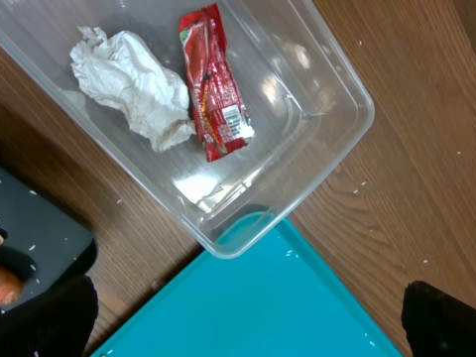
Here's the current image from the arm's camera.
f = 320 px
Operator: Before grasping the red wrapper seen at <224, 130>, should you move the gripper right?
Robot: no
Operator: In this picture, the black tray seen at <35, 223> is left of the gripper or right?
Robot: left
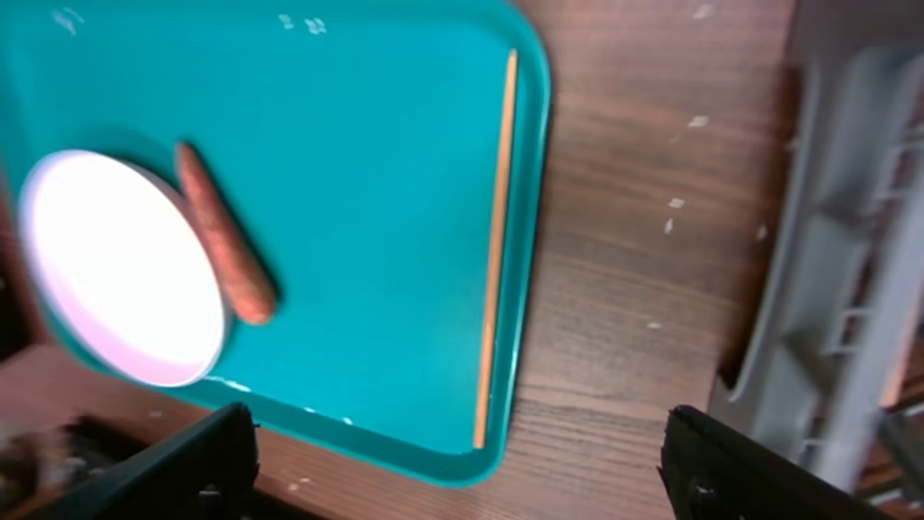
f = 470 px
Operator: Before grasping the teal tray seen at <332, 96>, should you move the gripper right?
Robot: no
